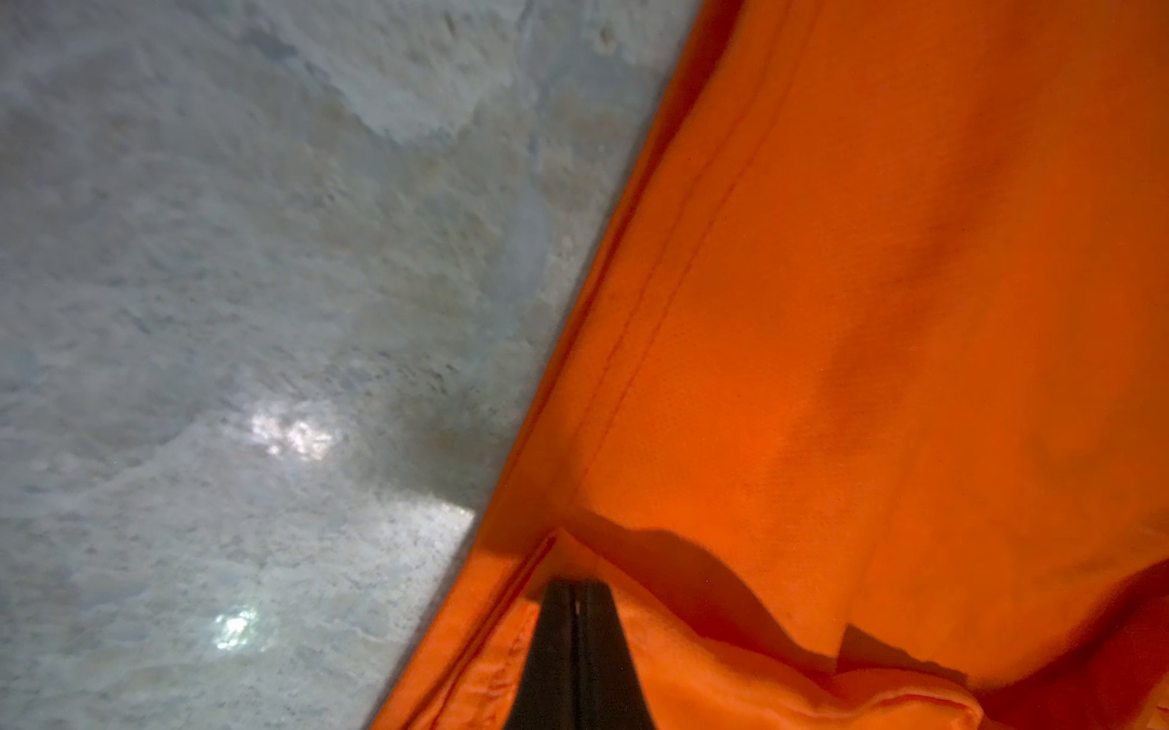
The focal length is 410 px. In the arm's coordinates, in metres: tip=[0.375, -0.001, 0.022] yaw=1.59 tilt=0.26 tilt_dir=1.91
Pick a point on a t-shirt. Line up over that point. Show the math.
T-shirt: pixel (853, 317)
Going straight down, the gripper lands at: (569, 575)
Gap right in the picture ≈ 0.069 m
Gap up in the picture ≈ 0.057 m
Picture right, in the arm's axes = (cos(yaw), sin(yaw)) = (cos(1.59), sin(1.59)) = (-0.019, 1.000)
Picture up, in the arm's axes = (-sin(yaw), cos(yaw)) = (-1.000, -0.019)
Move = gap right × picture right + gap up × picture up = 0.069 × (-0.019, 1.000) + 0.057 × (-1.000, -0.019) = (-0.058, 0.068) m
Goal = tip + move = (0.375, -0.001) + (-0.058, 0.068) = (0.317, 0.067) m
Length of the move = √((-0.058)² + 0.068²) = 0.089 m
Lined up to begin with (within 0.02 m)? 0.089 ≥ 0.02, so no
